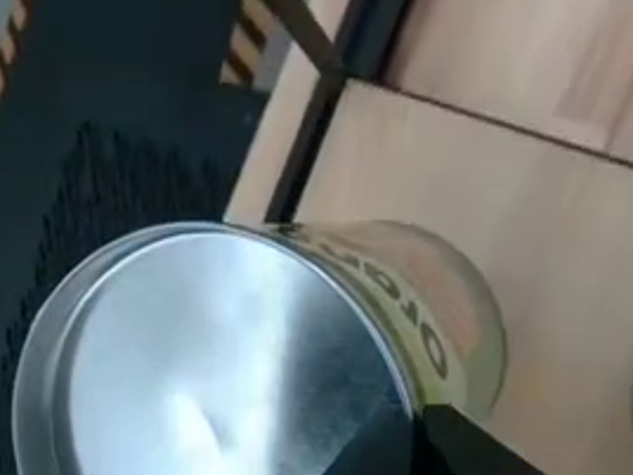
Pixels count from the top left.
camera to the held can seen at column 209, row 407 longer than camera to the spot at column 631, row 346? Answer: no
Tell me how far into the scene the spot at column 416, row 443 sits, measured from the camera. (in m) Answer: 0.093
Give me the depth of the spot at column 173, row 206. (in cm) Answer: 64.4
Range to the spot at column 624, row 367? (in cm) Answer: 23.8
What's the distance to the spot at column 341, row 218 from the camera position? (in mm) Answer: 273
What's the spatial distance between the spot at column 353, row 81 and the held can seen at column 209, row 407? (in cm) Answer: 17.6
